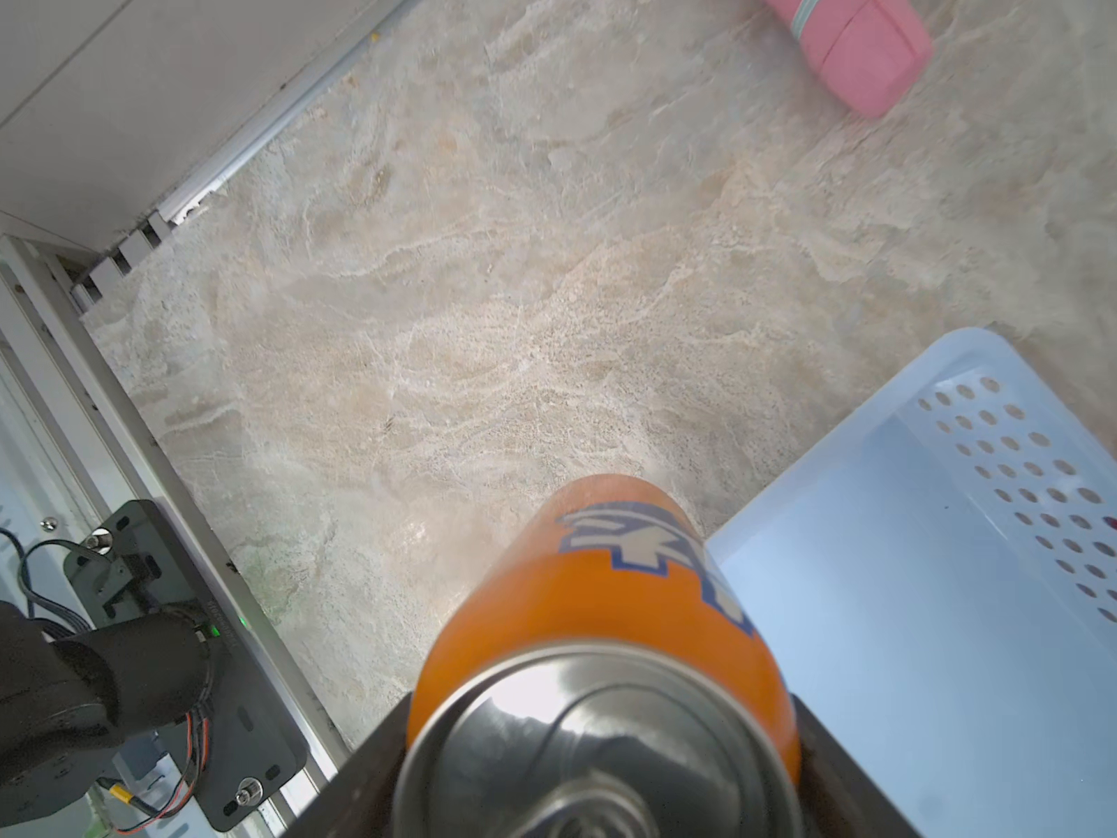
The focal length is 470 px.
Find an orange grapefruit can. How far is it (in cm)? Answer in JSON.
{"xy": [604, 705], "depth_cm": 6.3}
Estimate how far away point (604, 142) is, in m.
0.309
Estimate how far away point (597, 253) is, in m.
0.305
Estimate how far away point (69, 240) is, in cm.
35.8
